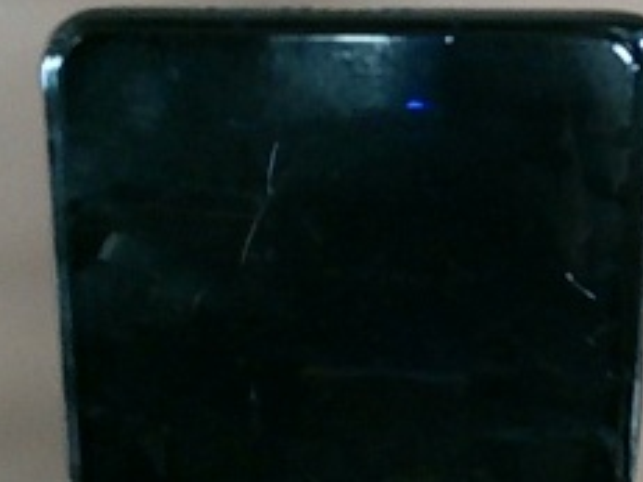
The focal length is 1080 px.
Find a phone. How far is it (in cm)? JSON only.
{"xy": [352, 235], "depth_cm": 13.0}
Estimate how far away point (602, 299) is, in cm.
13.1
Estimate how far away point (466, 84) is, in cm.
12.7
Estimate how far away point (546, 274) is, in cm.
13.1
